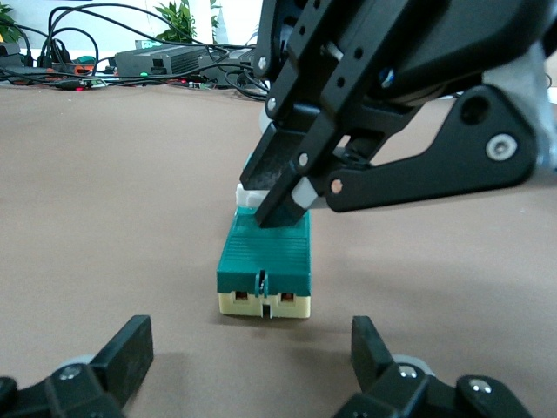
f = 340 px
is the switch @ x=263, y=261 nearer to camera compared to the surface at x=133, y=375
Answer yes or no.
No.
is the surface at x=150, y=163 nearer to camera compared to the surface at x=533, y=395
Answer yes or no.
No.
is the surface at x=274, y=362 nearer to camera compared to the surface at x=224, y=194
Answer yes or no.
Yes.
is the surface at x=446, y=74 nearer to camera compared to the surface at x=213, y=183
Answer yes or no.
Yes.
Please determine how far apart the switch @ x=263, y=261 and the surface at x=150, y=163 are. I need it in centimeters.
22.2 cm.
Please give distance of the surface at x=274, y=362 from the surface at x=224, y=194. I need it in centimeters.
15.9 cm.
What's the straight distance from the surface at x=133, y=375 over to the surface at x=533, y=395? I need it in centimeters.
15.8 cm.
